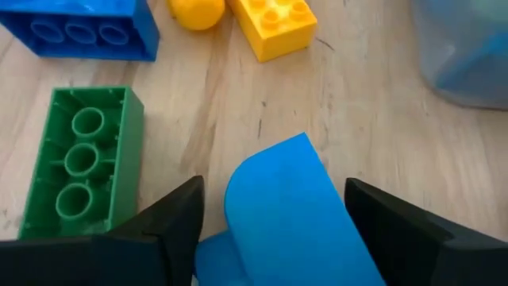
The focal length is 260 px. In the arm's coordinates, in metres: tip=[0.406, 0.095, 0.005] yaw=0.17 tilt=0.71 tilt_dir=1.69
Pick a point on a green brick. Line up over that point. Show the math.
Green brick: pixel (79, 159)
Spot straight below the gripper: (280, 188)
Error right in the image: about -0.075 m
Error up in the image: about 0.007 m
Image right, in the arm's axes = (cos(yaw), sin(yaw)) = (cos(0.17), sin(0.17)) = (0.986, 0.169)
Image up, in the arm's axes = (-sin(yaw), cos(yaw)) = (-0.169, 0.986)
Move = error right * image right + error up * image up = -0.075 * (0.986, 0.169) + 0.007 * (-0.169, 0.986) = (-0.075, -0.006) m
Target = tip + move = (0.406, 0.095) + (-0.075, -0.006) = (0.331, 0.089) m
Distance to move = sqrt((-0.075)^2 + (-0.006)^2) = 0.075 m
Lined up before moving (within 0.02 m)? 0.075 >= 0.02, so no
